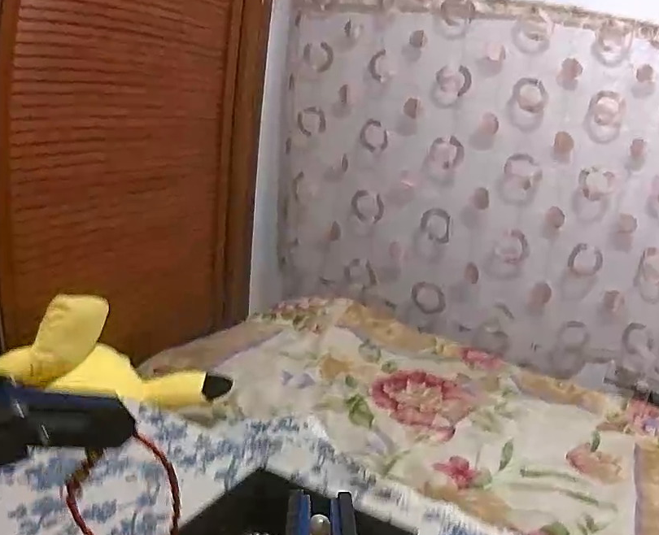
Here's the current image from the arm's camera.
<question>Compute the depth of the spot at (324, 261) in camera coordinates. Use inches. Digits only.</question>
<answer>94.6</answer>
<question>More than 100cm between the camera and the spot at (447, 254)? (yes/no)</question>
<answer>Yes.</answer>
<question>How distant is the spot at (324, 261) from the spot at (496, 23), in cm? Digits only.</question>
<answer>137.3</answer>
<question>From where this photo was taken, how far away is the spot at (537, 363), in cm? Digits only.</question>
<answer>202.6</answer>
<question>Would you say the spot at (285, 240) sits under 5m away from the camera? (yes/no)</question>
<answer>Yes.</answer>
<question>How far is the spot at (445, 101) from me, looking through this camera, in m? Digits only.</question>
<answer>2.034</answer>
